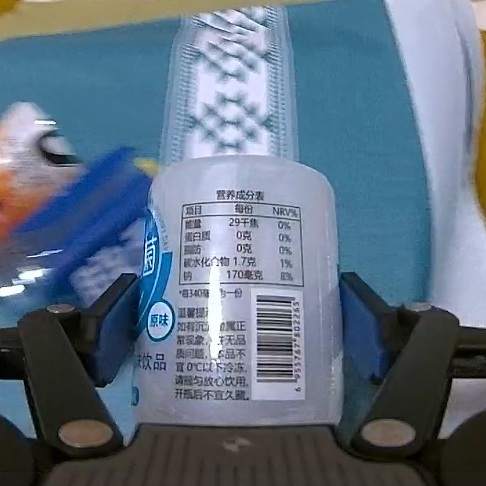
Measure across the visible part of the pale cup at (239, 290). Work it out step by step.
True size ≈ 4.6 cm
Edges: (147, 290), (338, 290)
Apparent size = 338 − 147 = 191 px
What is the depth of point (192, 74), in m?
0.312
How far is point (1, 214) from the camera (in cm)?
21.5
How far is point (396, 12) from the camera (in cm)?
33.3
